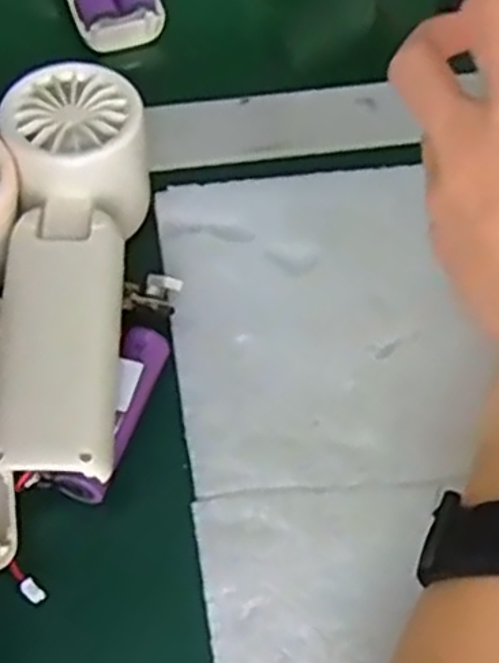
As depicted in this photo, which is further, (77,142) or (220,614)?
(77,142)

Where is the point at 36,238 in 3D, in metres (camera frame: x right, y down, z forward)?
(-0.077, -0.034, 0.313)

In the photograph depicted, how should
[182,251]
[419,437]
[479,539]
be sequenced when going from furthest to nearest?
[182,251], [419,437], [479,539]

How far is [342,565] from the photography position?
10.92 inches

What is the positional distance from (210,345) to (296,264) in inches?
2.00

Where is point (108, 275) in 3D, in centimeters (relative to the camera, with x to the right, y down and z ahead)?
(-5.1, -2.0, 31.5)

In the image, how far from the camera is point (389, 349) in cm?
32.9

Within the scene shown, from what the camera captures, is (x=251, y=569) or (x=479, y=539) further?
(x=251, y=569)

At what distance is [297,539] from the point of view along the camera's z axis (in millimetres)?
283

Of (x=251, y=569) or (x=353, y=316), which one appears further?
(x=353, y=316)

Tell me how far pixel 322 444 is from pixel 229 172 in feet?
0.456

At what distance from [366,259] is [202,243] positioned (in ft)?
0.214

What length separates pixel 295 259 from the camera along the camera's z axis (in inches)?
13.75

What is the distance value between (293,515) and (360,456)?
3.3 centimetres

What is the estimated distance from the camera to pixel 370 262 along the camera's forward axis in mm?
349

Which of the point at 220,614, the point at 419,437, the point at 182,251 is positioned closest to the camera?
the point at 220,614

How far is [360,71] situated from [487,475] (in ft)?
1.169

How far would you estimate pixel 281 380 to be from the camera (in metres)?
0.320

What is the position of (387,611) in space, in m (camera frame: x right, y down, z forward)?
(0.043, 0.087, 0.270)

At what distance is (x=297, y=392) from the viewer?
31.7 centimetres

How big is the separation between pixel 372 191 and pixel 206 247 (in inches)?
2.88

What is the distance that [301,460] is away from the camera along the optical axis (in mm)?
301

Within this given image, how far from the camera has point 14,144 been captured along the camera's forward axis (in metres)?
0.322
